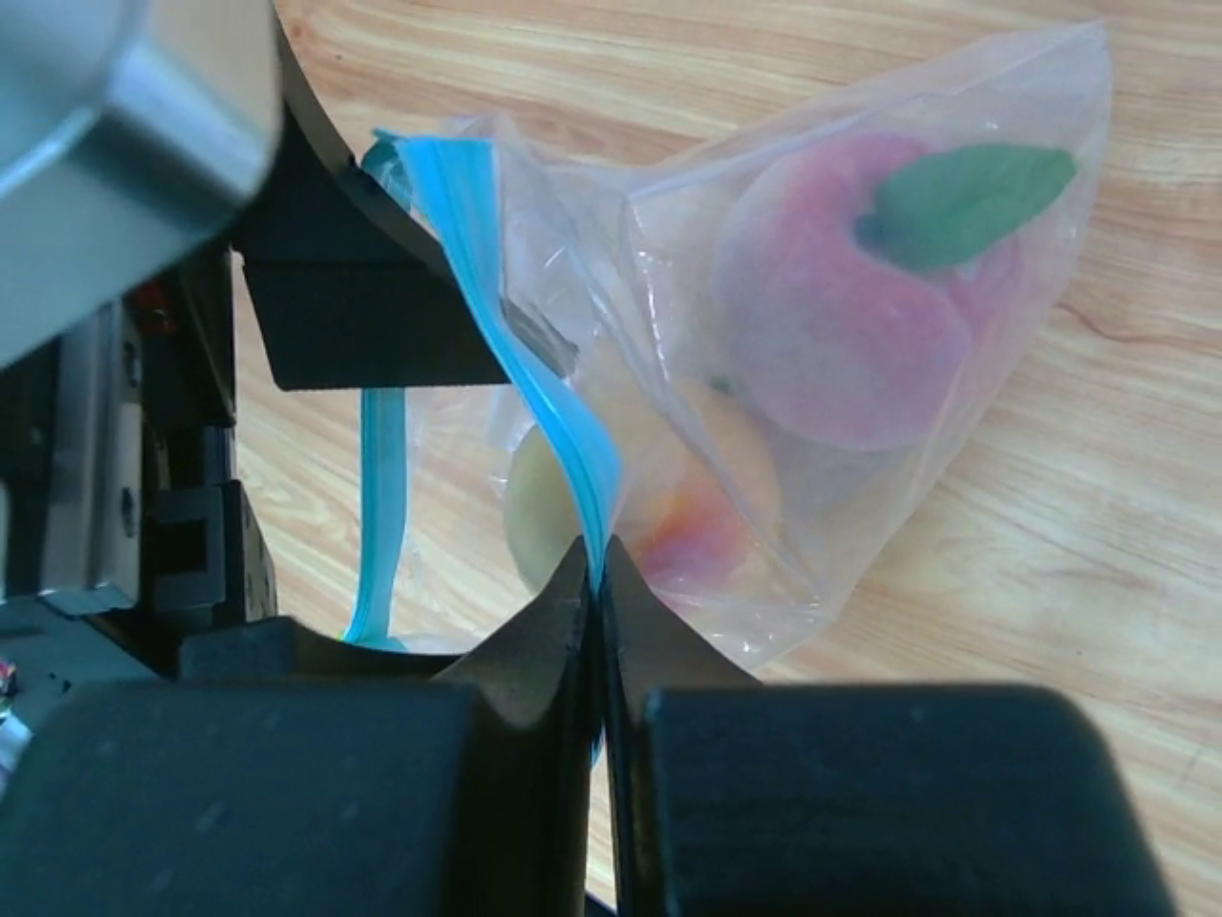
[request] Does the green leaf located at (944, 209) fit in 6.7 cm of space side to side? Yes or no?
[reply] Yes
